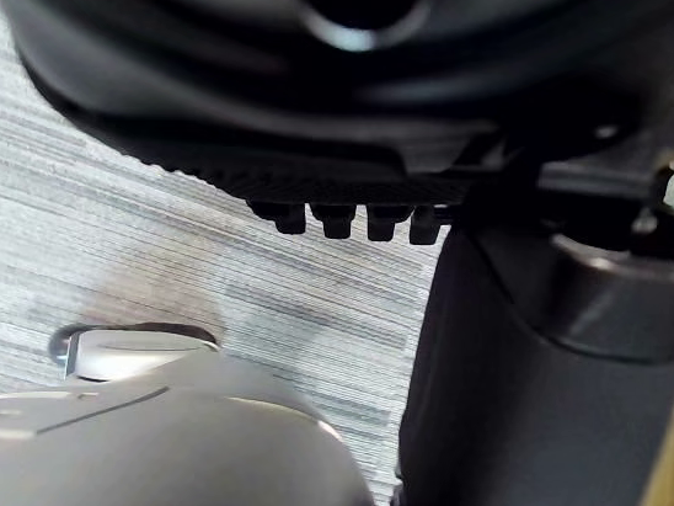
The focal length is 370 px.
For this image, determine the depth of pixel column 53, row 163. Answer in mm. It's 530 mm away.
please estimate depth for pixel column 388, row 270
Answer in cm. 60.0 cm.
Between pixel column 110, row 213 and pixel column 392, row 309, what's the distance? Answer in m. roughly 0.431 m
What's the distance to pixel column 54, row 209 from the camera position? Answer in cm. Somewhere near 52.1 cm.
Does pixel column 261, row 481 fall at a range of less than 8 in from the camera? yes
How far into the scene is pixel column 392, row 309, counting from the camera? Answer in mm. Close to 590 mm.
